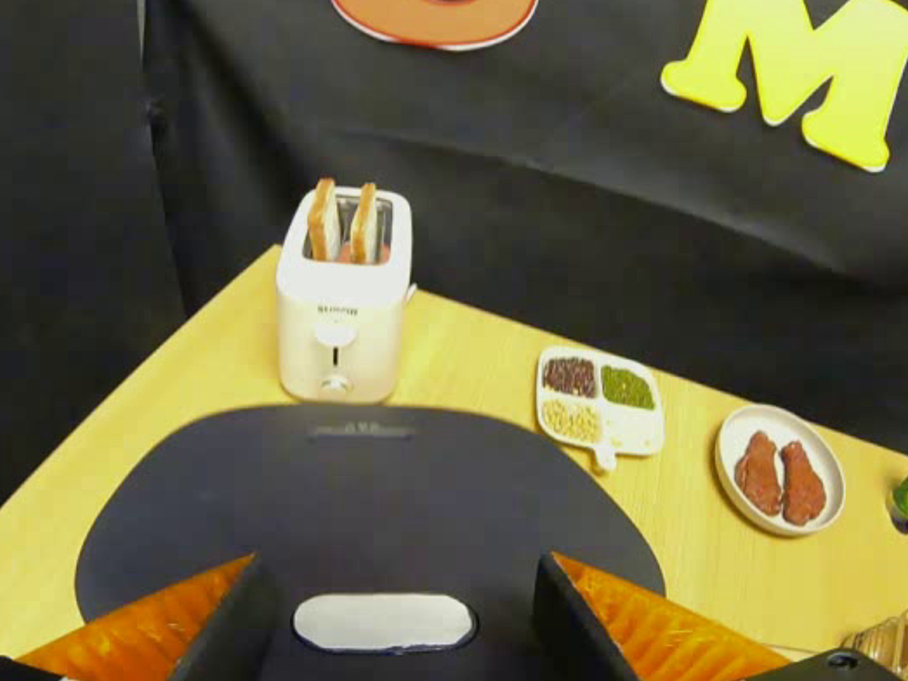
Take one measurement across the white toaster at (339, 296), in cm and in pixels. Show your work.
Physical span ≈ 10.6 cm
Endpoints: (276, 296), (407, 296)
Apparent span = 407 - 276 = 131 px
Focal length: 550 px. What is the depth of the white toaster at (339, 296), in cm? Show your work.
Distance from the camera = focal length · physical span / apparent span = 550 · 10.6 / 131 = 44.5 cm
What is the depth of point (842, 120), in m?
0.496
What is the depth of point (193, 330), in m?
0.585
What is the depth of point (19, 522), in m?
0.365
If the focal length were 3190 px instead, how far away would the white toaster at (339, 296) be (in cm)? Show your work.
Distance from the camera = focal length · physical span / apparent span = 3190 · 10.6 / 131 = 258.1 cm
